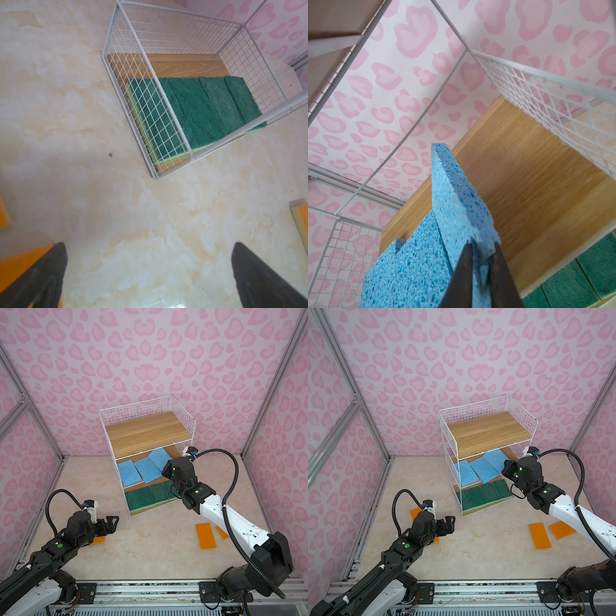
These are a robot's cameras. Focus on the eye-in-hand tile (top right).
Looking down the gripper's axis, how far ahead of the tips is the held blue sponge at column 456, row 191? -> Approximately 2.6 cm.
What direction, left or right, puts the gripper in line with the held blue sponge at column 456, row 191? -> Left.
